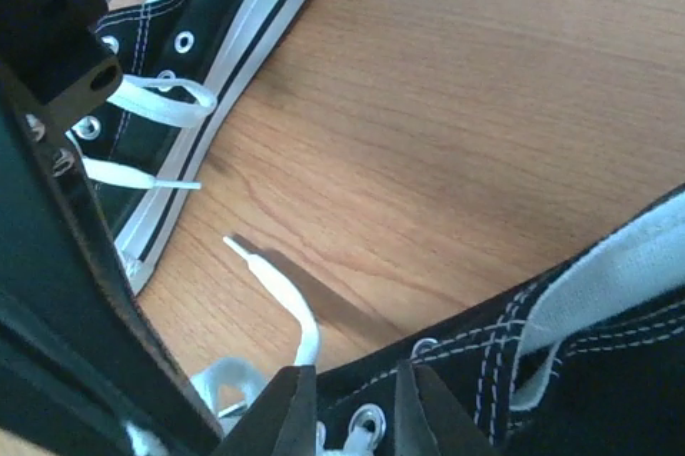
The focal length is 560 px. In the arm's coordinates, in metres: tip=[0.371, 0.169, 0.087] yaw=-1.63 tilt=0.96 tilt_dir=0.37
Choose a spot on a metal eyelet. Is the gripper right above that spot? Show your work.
Metal eyelet: pixel (368, 418)
Going straight down, the gripper lands at: (408, 400)
Error right in the image: about -0.010 m
Error up in the image: about -0.004 m
Image right, in the arm's axes = (cos(yaw), sin(yaw)) = (cos(-1.63), sin(-1.63)) = (-0.059, -0.998)
Image up, in the arm's axes = (-sin(yaw), cos(yaw)) = (0.998, -0.059)
Move = error right * image right + error up * image up = -0.010 * (-0.059, -0.998) + (-0.004) * (0.998, -0.059) = (-0.003, 0.010) m
New position = tip + move = (0.371, 0.169) + (-0.003, 0.010) = (0.368, 0.179) m
Length of the move = sqrt((-0.003)^2 + 0.010^2) = 0.010 m
Lined up (within 0.02 m)? 0.010 < 0.02, so yes
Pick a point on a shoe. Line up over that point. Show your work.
Shoe: pixel (190, 46)
Going straight down, the gripper lands at: (408, 400)
Error right in the image: about -0.102 m
Error up in the image: about 0.136 m
Image right, in the arm's axes = (cos(yaw), sin(yaw)) = (cos(-1.63), sin(-1.63)) = (-0.059, -0.998)
Image up, in the arm's axes = (-sin(yaw), cos(yaw)) = (0.998, -0.059)
Move = error right * image right + error up * image up = -0.102 * (-0.059, -0.998) + 0.136 * (0.998, -0.059) = (0.142, 0.094) m
New position = tip + move = (0.371, 0.169) + (0.142, 0.094) = (0.513, 0.263) m
Length of the move = sqrt(0.142^2 + 0.094^2) = 0.170 m
Lined up to begin with (within 0.02 m)? 0.170 >= 0.02, so no
